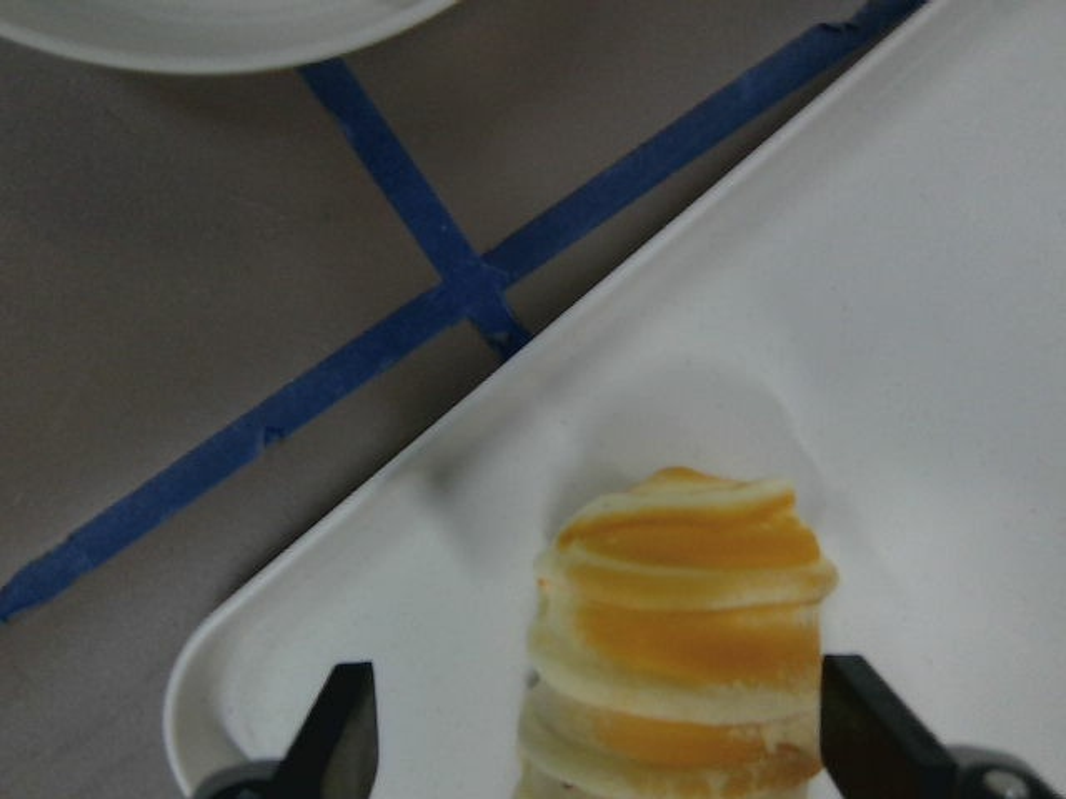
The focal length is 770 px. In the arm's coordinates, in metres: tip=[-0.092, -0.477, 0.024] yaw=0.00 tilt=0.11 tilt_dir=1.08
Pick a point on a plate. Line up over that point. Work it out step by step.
Plate: pixel (841, 325)
Spot straight below the gripper: (593, 678)
Error right in the picture ≈ 0.065 m
Error up in the picture ≈ 0.074 m
Picture right, in the arm's axes = (cos(yaw), sin(yaw)) = (cos(0.00), sin(0.00)) = (1.000, 0.000)
Picture up, in the arm's axes = (-sin(yaw), cos(yaw)) = (0.000, 1.000)
Move = error right × picture right + error up × picture up = 0.065 × (1.000, 0.000) + 0.074 × (0.000, 1.000) = (0.065, 0.074) m
Goal = tip + move = (-0.092, -0.477) + (0.065, 0.074) = (-0.027, -0.403) m
Distance to move = √(0.065² + 0.074²) = 0.098 m
Lined up before the move (within 0.02 m)? 0.098 ≥ 0.02, so no
